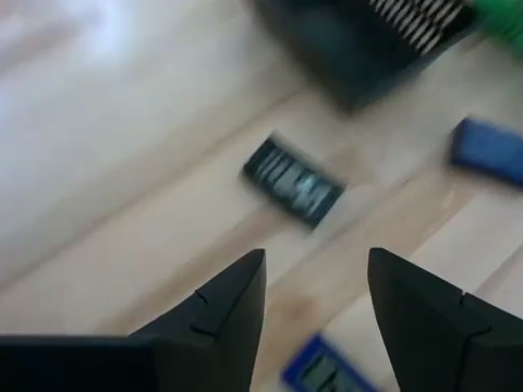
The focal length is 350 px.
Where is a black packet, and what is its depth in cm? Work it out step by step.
Position in the image: (292, 181)
Opposite edges: (254, 155), (329, 209)
Size in the image = sqrt((329 - 254)^2 + (209 - 155)^2) = 92 px
Real size ≈ 6.1 cm
Depth = focal length * real size / size in the image = 350 * 6.1 / 92 = 23.2 cm
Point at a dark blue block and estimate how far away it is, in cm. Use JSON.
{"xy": [499, 154], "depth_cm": 24.1}
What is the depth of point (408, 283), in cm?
7.8
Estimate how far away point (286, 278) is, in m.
0.221
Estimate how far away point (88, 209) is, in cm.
22.7
